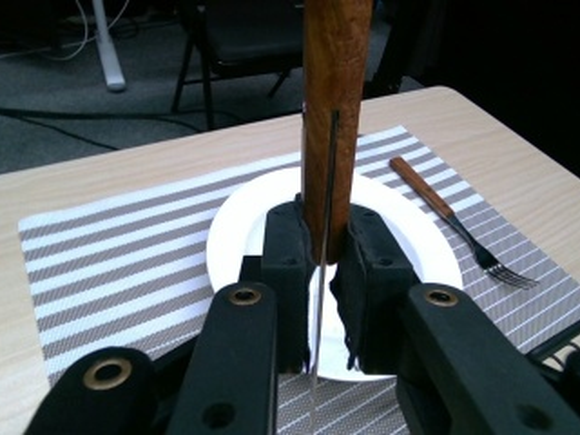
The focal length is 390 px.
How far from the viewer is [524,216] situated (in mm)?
439

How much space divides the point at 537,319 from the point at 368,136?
0.900ft

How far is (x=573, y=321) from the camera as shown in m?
0.352

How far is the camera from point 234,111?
1.541m

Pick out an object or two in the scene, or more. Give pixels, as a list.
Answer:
- knife (336, 116)

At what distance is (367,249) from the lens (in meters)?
0.084

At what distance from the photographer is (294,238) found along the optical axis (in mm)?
87

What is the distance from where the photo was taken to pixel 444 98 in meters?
0.600

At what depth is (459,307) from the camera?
0.069 m

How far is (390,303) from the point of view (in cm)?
7.9

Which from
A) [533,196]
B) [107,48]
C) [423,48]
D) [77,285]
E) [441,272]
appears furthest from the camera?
[107,48]

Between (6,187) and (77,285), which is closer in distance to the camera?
(77,285)

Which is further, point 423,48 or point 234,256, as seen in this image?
point 423,48

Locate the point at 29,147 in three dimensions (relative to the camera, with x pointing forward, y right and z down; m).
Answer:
(1.306, -0.871, -0.234)

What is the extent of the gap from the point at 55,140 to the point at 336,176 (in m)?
1.521

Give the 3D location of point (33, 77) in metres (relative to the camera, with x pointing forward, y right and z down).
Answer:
(1.580, -1.040, -0.570)

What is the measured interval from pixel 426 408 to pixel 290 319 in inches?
1.13

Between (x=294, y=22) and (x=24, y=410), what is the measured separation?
122.6 cm
